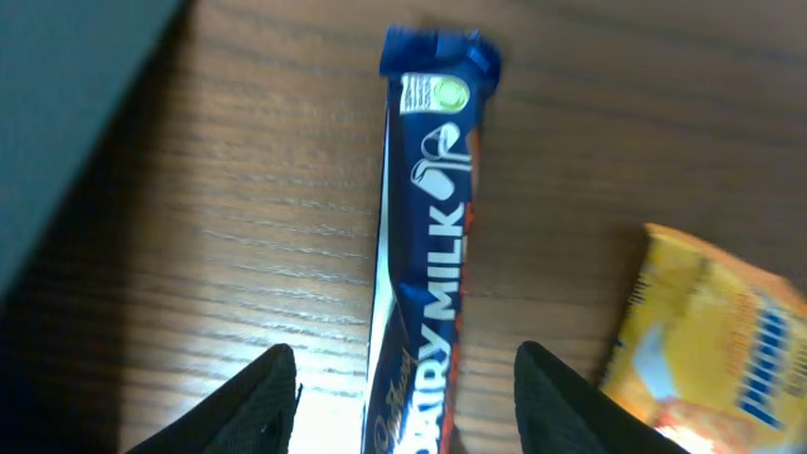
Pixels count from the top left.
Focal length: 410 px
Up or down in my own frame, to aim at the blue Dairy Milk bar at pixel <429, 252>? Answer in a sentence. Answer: Aiming the end effector at the blue Dairy Milk bar at pixel <429, 252> requires, in the camera image, a move up.
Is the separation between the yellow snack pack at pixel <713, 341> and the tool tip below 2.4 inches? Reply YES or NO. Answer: NO
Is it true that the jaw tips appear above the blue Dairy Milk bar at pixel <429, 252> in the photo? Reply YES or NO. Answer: NO.
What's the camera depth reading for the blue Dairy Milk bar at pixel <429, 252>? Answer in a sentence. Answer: The distance from the camera to the blue Dairy Milk bar at pixel <429, 252> is 4.5 inches.
